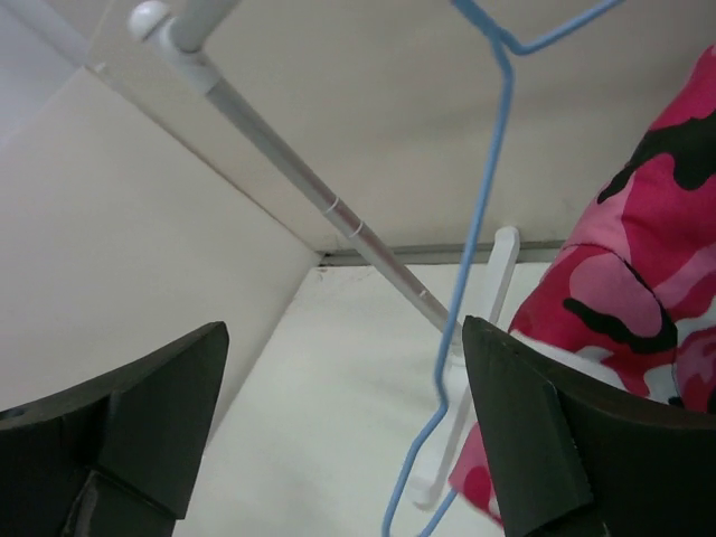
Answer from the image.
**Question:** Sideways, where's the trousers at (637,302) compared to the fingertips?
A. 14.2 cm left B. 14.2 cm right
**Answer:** B

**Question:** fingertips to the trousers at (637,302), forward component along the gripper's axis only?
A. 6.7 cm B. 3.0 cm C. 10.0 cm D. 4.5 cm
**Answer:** D

